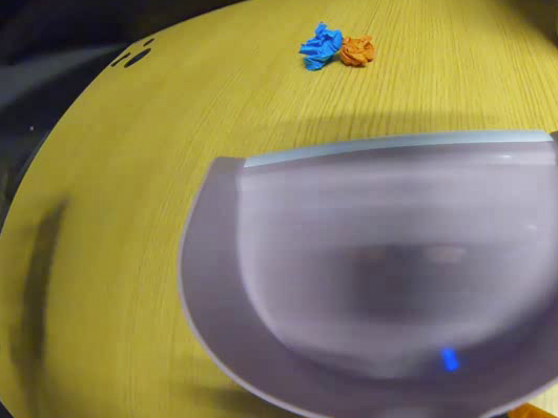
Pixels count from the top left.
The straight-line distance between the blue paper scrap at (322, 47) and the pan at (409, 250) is 198 millimeters.
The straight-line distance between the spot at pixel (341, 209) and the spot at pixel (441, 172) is 54 millimeters.
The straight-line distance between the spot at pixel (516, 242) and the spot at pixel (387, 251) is 62 millimeters.
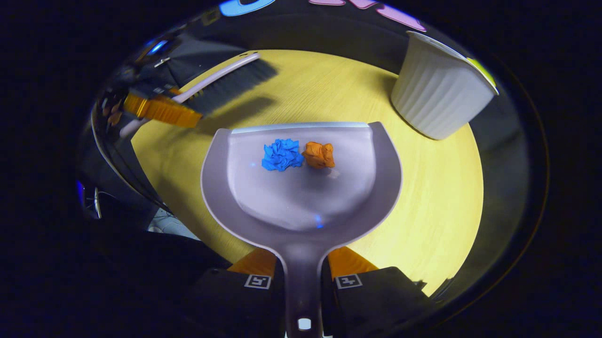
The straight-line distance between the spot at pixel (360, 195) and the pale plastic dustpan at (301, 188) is 69 millimeters.
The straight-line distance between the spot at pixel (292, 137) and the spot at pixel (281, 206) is 96 millimeters.
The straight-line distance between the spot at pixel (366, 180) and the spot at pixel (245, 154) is 155 millimeters.
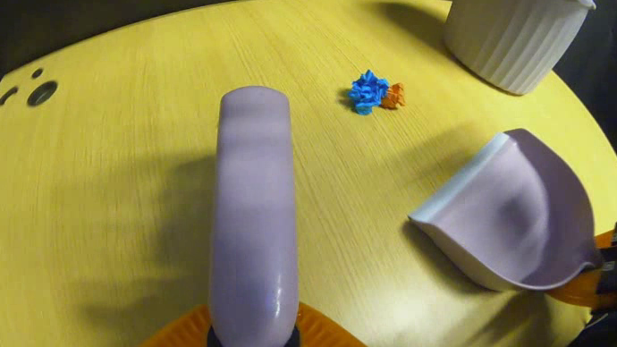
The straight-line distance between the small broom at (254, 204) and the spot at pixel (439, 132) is 247 millimeters.
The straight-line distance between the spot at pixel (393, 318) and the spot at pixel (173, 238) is 187 millimeters.
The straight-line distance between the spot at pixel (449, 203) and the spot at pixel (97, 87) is 410 millimeters.
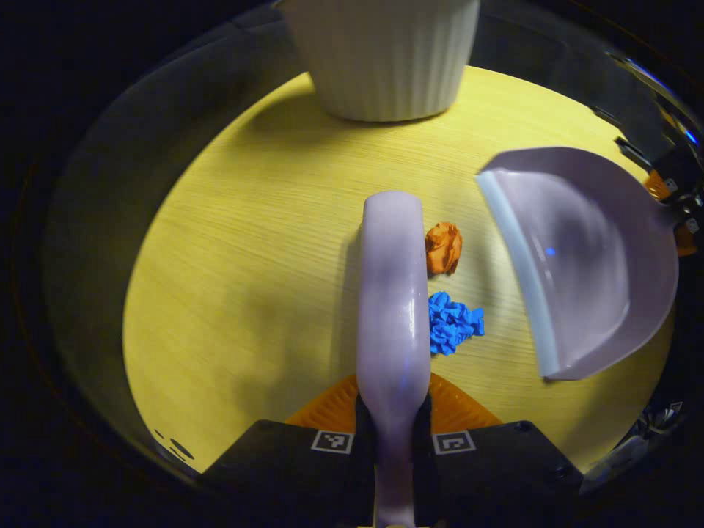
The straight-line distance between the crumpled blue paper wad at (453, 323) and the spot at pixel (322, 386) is 113 millimeters.
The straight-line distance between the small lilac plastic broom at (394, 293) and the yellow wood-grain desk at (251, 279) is 133 millimeters.
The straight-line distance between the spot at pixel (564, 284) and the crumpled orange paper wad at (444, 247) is 124 millimeters.
